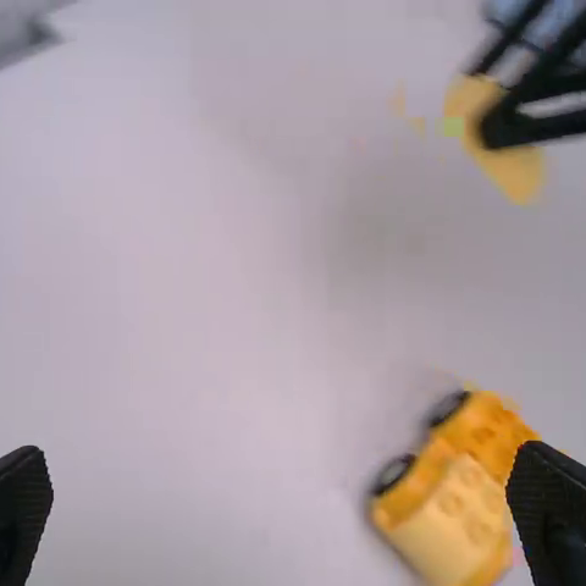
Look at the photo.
The left-right offset of the studs seen at <475, 529> with respect to the end effector is 0.084 m to the right.
The gripper, to aim squarely at the studs seen at <475, 529>, must move in the image down.
The distance separating the wheels seen at <394, 475> from the fingertips is 0.156 m.
The studs seen at <475, 529> has a depth from the camera of 0.203 m.
